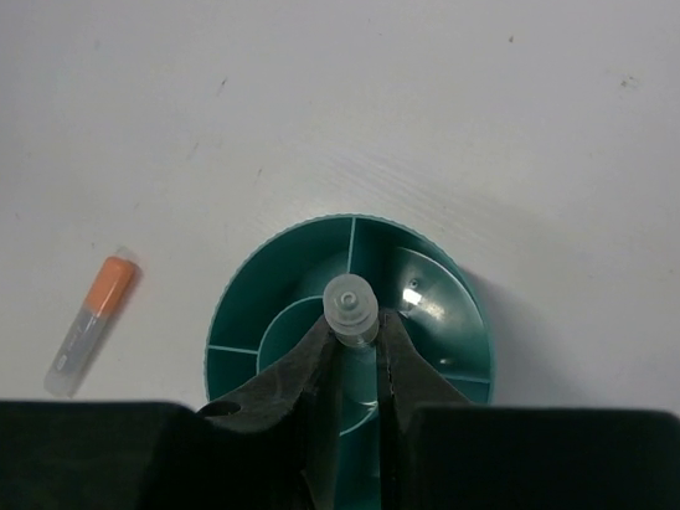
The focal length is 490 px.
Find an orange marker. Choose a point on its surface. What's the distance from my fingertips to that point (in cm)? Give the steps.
Where the fingertips would meet: at (360, 320), depth ~ 14.9 cm
Orange marker: at (108, 289), depth ~ 37.3 cm
Ahead = object depth - fingertip depth = 37.3 - 14.9 = 22.4 cm
Right of the fingertips ~ -20.3 cm
Down from the fingertips ~ 0.5 cm
Distance = sqrt(ahead**2 + right**2 + down**2) = sqrt(22.4**2 + (-20.3)**2 + 0.5**2) = 30.2 cm
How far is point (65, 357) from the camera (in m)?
0.374
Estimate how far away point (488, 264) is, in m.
0.319
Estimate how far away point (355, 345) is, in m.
0.130
